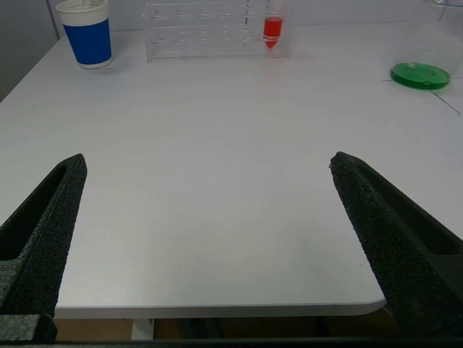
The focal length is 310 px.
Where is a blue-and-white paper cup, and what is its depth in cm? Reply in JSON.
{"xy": [85, 18], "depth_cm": 46.2}
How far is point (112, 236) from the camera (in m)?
0.258
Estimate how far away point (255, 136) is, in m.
0.351
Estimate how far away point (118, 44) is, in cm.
58.8
